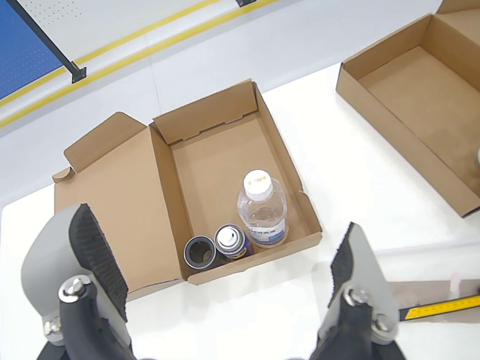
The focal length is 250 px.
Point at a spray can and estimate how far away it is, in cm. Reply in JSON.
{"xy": [232, 242], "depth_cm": 34.0}
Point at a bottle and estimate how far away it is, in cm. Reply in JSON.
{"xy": [263, 207], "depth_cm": 29.2}
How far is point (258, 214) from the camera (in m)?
0.301
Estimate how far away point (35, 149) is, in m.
1.884
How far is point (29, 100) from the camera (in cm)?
211.4
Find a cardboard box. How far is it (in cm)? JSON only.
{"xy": [425, 85], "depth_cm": 46.0}
